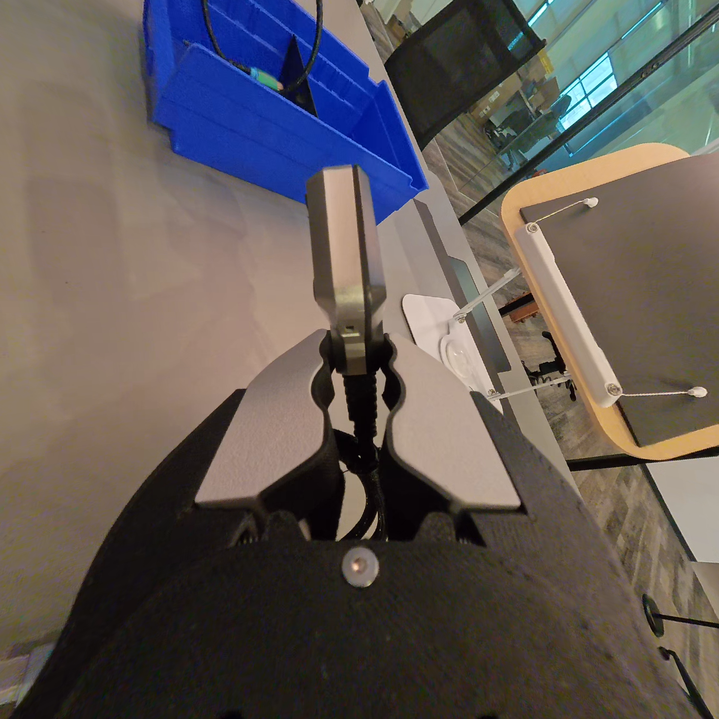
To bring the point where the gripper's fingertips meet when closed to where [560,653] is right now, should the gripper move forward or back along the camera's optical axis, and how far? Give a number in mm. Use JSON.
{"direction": "back", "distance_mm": 102}

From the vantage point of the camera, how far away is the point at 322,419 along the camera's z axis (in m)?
0.081

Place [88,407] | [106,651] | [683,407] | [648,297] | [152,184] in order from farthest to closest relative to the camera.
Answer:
[648,297] → [683,407] → [152,184] → [88,407] → [106,651]

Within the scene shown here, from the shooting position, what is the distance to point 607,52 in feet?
13.646

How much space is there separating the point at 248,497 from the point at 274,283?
27.6cm

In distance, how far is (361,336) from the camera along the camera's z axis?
0.102 meters

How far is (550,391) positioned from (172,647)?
3.148 meters

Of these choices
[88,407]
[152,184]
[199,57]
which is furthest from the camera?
[152,184]

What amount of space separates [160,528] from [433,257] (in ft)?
1.934

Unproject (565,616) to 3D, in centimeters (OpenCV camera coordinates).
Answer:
(3.0, 3.8, 4.4)

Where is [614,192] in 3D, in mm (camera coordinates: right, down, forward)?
(303, -198, 358)

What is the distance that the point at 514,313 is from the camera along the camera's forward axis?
106.27 inches

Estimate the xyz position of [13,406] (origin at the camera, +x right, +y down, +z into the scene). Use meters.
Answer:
(-0.188, 0.026, 0.164)

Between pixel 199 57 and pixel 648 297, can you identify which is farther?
pixel 648 297

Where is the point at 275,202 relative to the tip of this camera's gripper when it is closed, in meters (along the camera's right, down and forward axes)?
(-0.100, -0.175, 0.213)

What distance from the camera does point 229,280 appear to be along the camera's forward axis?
0.912 ft

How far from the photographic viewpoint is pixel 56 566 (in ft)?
0.500

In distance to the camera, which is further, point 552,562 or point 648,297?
point 648,297

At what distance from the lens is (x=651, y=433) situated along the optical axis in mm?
295

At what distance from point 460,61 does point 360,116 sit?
900 mm

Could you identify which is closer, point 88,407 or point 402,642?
point 402,642

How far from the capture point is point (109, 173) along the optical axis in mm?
246

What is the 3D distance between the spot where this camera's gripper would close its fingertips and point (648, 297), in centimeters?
36.3

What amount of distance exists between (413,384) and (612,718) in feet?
0.229

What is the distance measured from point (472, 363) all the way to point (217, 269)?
15.30 inches

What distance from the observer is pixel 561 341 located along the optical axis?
0.326m

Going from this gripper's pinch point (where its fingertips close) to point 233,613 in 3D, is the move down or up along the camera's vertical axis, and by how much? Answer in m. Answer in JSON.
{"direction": "down", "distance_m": 0.047}
